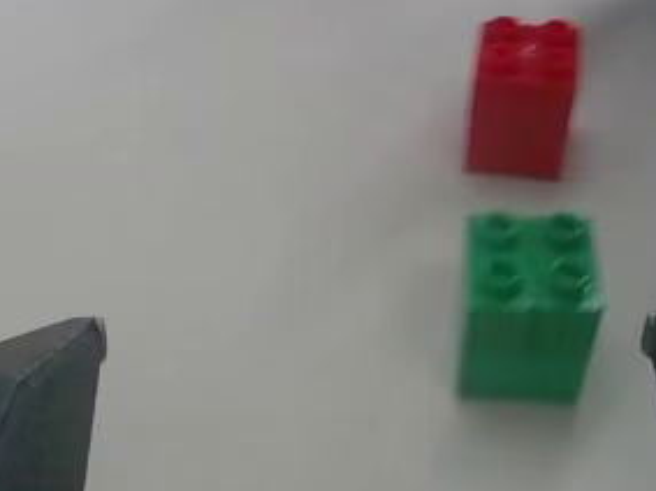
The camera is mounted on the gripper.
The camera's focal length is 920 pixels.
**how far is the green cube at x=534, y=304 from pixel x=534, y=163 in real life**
roughly 87 mm

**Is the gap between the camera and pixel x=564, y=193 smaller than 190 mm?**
no

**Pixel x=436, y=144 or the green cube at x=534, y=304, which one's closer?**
the green cube at x=534, y=304

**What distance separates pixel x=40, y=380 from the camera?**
roughly 77 mm

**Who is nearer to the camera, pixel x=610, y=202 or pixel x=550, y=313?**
pixel x=550, y=313

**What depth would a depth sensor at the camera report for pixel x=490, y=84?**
roughly 282 mm

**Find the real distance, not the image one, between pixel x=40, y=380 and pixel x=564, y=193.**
roughly 236 mm

